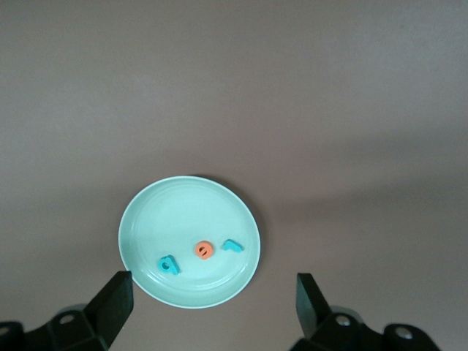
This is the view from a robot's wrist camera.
the plate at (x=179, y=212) horizontal side vs hand: Left.
remaining gripper advance to the plate: 23.8 cm.
